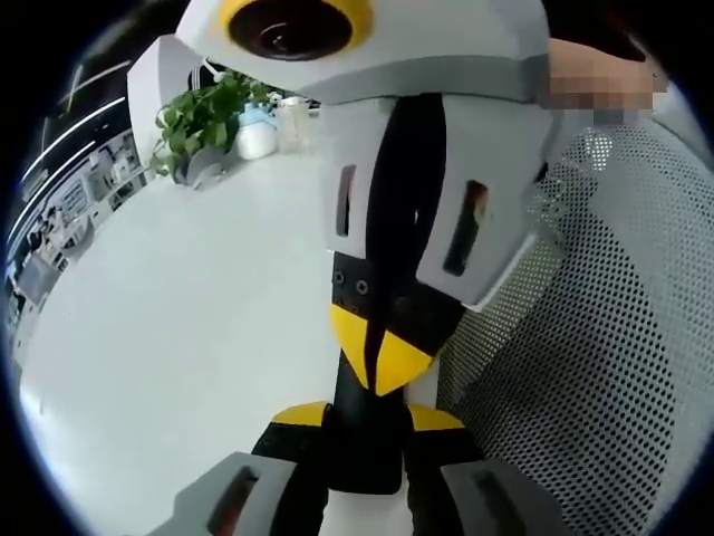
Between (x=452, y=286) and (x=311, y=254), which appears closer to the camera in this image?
(x=452, y=286)

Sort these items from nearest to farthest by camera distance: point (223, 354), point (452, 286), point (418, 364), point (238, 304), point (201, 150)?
point (452, 286)
point (418, 364)
point (223, 354)
point (238, 304)
point (201, 150)

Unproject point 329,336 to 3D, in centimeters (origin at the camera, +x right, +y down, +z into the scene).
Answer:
(-2.7, 3.5, 16.0)

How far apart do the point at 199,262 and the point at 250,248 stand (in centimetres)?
6.8

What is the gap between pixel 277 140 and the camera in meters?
0.475

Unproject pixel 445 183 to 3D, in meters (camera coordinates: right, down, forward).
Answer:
(0.023, -0.031, 0.064)

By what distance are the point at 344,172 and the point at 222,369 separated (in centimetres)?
15.0

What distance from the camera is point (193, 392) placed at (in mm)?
122

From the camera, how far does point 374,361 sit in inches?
4.59

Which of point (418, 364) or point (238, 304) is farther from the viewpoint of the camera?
point (238, 304)

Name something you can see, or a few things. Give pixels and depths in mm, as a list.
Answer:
- black remote control (364, 452): 87 mm
- white table (189, 334): 154 mm

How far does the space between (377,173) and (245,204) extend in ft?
1.013

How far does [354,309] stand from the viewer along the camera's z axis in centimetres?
10.8

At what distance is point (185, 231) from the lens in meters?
0.269

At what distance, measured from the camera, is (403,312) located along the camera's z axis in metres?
0.093

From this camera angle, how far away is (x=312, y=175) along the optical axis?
36.8 cm

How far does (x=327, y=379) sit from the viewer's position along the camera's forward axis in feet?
0.454

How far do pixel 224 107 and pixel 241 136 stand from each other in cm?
9.7
